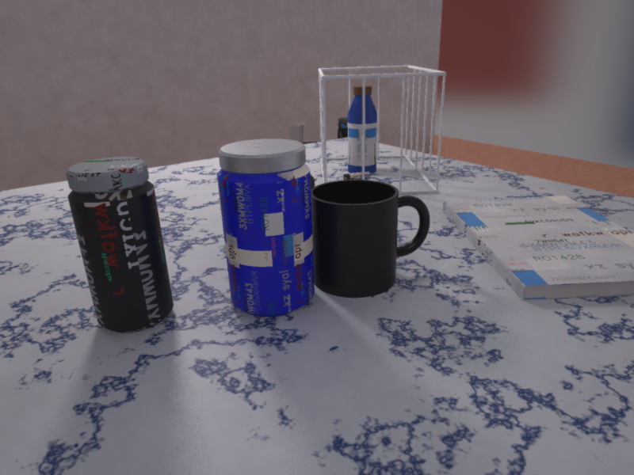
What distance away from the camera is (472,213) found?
22.41 inches

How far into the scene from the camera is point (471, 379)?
1.020 ft

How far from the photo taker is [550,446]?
0.845ft

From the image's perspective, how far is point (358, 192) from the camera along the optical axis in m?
0.46

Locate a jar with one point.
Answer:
(267,225)

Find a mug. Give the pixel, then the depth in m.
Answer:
(360, 236), 0.394 m

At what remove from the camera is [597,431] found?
26.6 centimetres

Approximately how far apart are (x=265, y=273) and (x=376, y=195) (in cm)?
14.5

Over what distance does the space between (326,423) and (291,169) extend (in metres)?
0.18

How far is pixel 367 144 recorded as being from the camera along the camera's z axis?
0.79 m

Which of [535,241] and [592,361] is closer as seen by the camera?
[592,361]

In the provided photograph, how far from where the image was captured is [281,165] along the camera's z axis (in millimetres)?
344

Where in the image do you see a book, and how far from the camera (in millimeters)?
(548, 246), 471 millimeters

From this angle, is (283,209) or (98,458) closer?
(98,458)

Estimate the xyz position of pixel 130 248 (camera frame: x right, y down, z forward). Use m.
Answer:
(-0.137, 0.008, 0.347)

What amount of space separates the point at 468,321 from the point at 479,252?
14.0cm

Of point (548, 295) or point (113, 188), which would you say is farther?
point (548, 295)

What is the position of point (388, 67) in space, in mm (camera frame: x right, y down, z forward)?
(130, -308, 855)

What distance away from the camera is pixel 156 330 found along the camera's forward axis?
0.38 metres

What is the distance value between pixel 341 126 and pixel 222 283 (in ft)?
5.05
